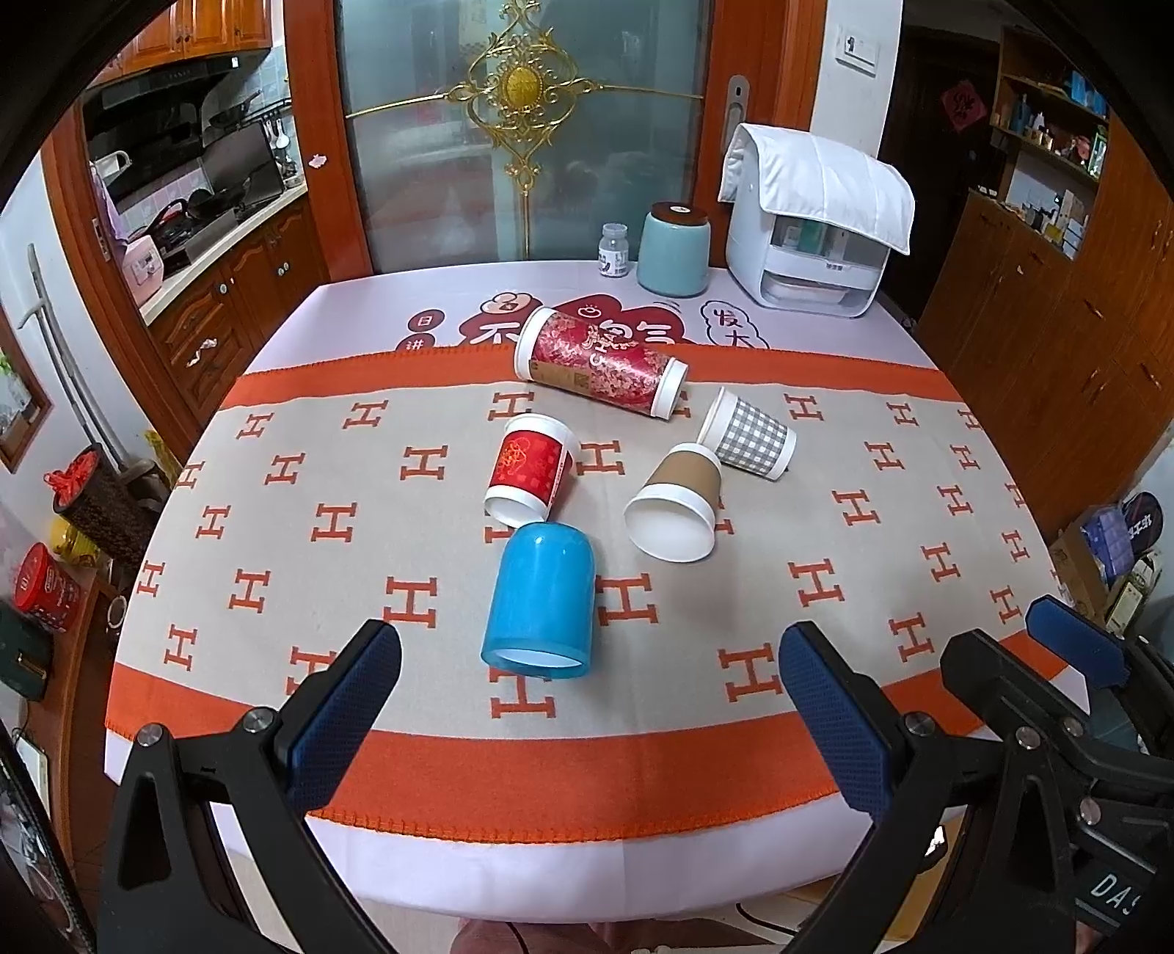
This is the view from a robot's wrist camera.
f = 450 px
The true width of the short red cup at pixel 536,455 is 0.059 m.
The longest visible dimension of the blue plastic cup at pixel 540,624 is 0.115 m.
Between the white appliance at pixel 821,213 and the short red cup at pixel 536,455, the greater distance from the camera belongs to the white appliance.
The estimate for the length of the short red cup at pixel 536,455 is 0.101 m.
From the viewpoint of this photo, the blue plastic cup at pixel 540,624 is 0.284 m away.
Measured in 3D, the distance from the short red cup at pixel 536,455 to the blue plastic cup at pixel 540,624 is 0.145 m.
The true width of the blue plastic cup at pixel 540,624 is 0.071 m.
